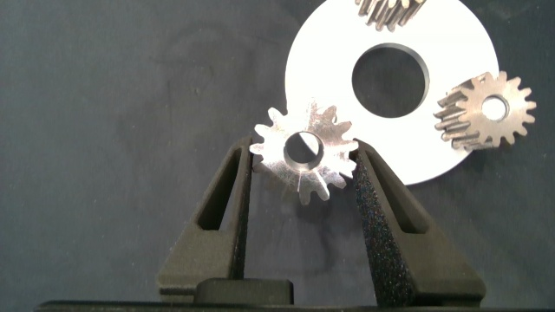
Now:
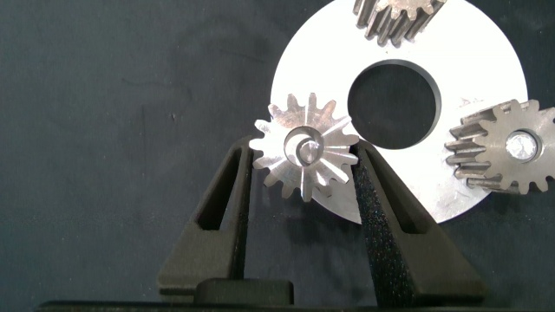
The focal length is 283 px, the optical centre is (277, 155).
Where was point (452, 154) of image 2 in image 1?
[439, 121]
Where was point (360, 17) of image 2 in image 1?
[361, 7]
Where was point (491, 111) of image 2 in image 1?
[470, 81]
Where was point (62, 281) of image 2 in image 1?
[93, 240]
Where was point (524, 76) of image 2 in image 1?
[495, 55]
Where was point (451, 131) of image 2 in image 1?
[438, 102]
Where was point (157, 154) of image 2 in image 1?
[182, 124]
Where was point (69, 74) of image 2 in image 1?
[100, 53]
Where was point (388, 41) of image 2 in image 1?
[384, 27]
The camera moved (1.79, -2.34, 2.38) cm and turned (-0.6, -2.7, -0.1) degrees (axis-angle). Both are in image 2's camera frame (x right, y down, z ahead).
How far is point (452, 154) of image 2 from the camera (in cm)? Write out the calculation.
Same point in image 1: (439, 121)
Lens distortion: small
With the camera's turn undone = (439, 121) rotated by (0.6, 2.7, 0.1) degrees = (458, 117)
Disparity in y = 117 - 154 = -37 px
Pixels from centre = 117 - 155 = -38 px
Depth = (focal length * move down - pixels from centre * move ahead) / disparity = (283 * (-2.34) - (-38) * 2.38) / (-37) = (-662.22 - (-90.44)) / (-37) = -571.78 / (-37) = 15.5 cm
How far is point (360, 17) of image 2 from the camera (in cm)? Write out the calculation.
Same point in image 1: (361, 7)
Lens distortion: small
With the camera's turn undone = (361, 7) rotated by (0.6, 2.7, 0.1) degrees = (377, 1)
Disparity in x = 377 - 360 = 17 px
Pixels from centre = 377 - 277 = 100 px
Depth = (focal length * move right - pixels from centre * move ahead) / disparity = (283 * 1.79 - 100 * 2.38) / 17 = (506.57 - 238) / 17 = 268.57 / 17 = 15.8 cm
